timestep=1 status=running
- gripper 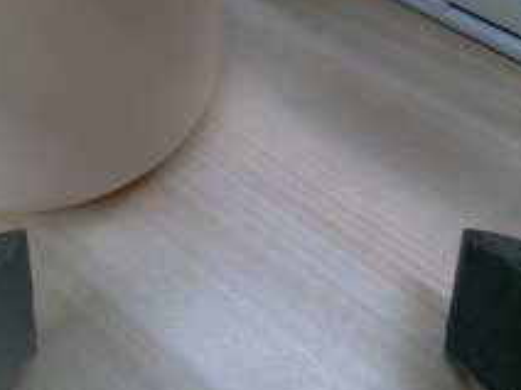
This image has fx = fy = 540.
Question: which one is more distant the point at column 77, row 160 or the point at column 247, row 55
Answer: I think the point at column 247, row 55.

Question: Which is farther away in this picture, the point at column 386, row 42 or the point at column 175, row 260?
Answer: The point at column 386, row 42 is more distant.

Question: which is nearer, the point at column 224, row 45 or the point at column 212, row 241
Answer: The point at column 212, row 241 is nearer.

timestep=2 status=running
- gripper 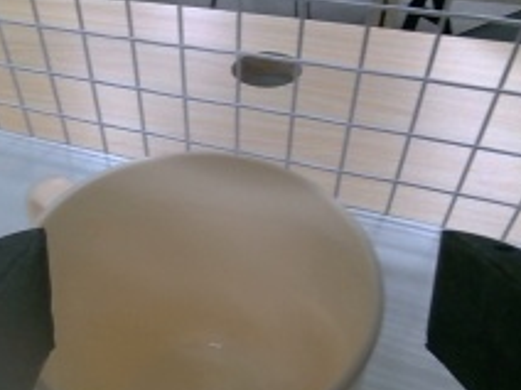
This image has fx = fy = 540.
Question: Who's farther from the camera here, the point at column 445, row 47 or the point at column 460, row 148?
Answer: I think the point at column 445, row 47.

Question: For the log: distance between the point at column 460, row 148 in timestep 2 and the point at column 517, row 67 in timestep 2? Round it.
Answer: It's about 12 cm.

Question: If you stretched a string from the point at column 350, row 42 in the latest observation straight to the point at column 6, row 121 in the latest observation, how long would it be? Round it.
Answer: 27 cm

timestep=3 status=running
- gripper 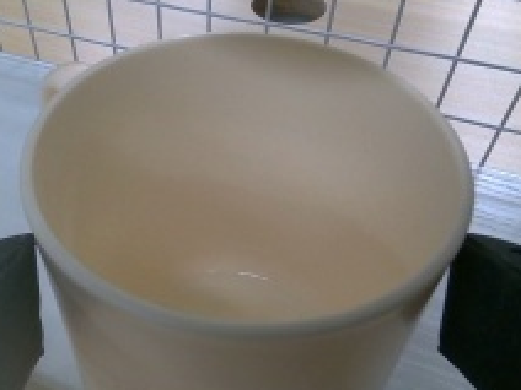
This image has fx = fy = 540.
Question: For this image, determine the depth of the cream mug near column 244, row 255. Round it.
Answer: Roughly 17 cm.

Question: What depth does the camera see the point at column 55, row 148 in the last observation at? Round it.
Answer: Roughly 9 cm from the viewpoint.

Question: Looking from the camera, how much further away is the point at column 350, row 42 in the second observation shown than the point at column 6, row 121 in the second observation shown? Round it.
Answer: 10 cm behind.

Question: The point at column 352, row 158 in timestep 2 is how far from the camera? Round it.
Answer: The depth is 32 cm.

